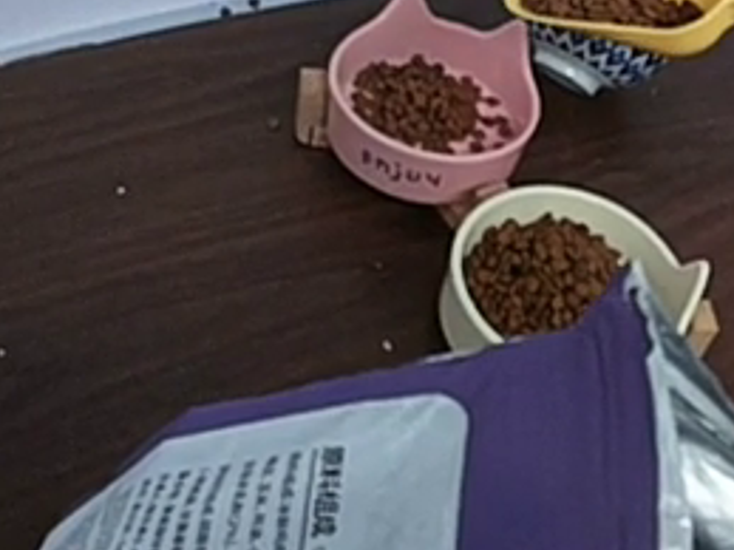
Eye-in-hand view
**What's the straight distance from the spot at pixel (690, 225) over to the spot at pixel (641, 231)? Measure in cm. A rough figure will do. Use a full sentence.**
In the real scene, the spot at pixel (690, 225) and the spot at pixel (641, 231) are separated by 10 centimetres, point to point.

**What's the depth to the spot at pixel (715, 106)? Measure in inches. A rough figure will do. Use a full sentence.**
The spot at pixel (715, 106) is at a depth of 27 inches.

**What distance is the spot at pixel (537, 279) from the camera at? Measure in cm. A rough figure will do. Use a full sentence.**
The spot at pixel (537, 279) sits 48 centimetres from the camera.

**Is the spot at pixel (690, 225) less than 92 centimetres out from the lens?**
Yes

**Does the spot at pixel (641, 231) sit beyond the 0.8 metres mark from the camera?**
No

